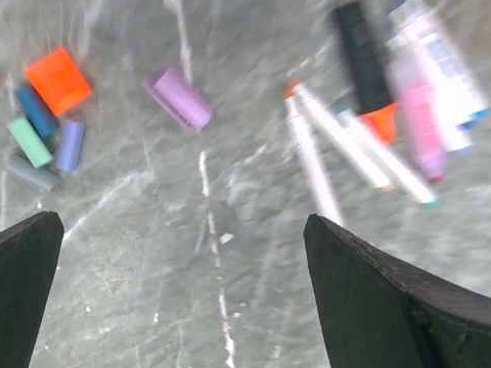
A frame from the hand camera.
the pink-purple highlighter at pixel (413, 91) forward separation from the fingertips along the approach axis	16 cm
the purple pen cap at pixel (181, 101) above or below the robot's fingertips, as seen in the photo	above
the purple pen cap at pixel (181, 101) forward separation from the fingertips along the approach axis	12 cm
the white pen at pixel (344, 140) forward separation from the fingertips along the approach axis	13 cm
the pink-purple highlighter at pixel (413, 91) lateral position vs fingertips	15 cm to the right
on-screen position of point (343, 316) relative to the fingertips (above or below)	below
